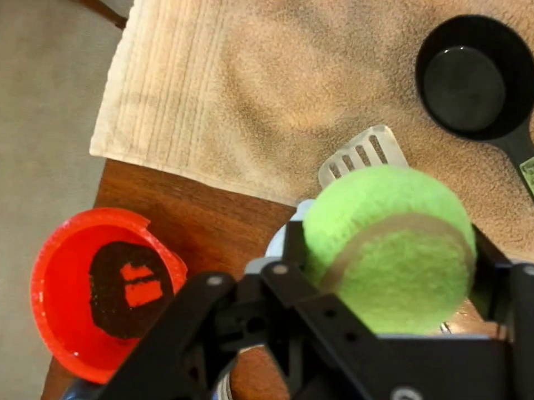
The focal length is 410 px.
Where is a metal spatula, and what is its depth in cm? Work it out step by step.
Pixel: (372, 149)
Edges: (323, 163), (397, 144)
Size in pixels = √((397 - 323)² + (163 - 144)²) = 76 px
Real size ≈ 5.9 cm
Depth = focal length × real size / size in pixels = 410 × 5.9 / 76 = 31.8 cm
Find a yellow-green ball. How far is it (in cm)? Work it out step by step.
Pixel: (386, 220)
Edges: (323, 190), (463, 300)
Size in pixels = √((463 - 323)² + (300 - 190)²) = 178 px
Real size ≈ 6.2 cm
Depth = focal length × real size / size in pixels = 410 × 6.2 / 178 = 14.3 cm
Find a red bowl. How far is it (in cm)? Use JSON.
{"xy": [90, 351], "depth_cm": 35.9}
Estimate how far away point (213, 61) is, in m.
0.363
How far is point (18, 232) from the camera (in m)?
1.351
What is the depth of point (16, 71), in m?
1.329
